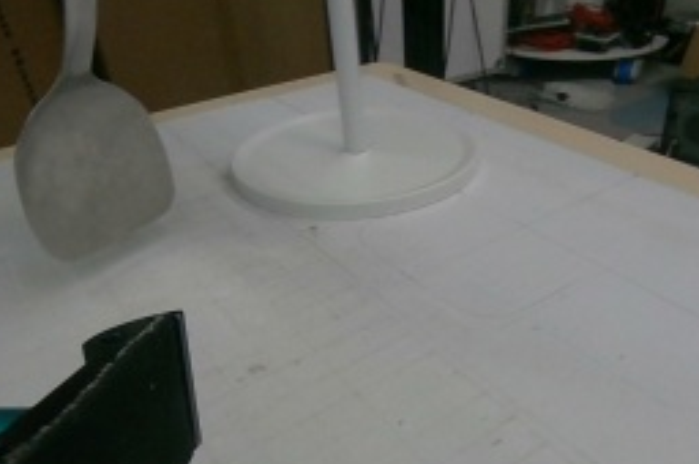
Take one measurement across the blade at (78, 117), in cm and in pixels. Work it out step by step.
Physical span ≈ 7.0 cm
Opposite edges: (16, 143), (133, 96)
Apparent span = √((133 - 16)² + (143 - 96)²) = 126 px
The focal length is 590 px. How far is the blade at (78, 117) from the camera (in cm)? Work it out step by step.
Distance = focal length · physical span / apparent span = 590 · 7.0 / 126 = 32.8 cm
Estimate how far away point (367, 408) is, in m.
0.278
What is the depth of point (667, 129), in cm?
162.0
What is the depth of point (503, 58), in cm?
271.4
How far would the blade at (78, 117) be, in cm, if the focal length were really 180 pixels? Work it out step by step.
Distance = focal length · physical span / apparent span = 180 · 7.0 / 126 = 10.0 cm
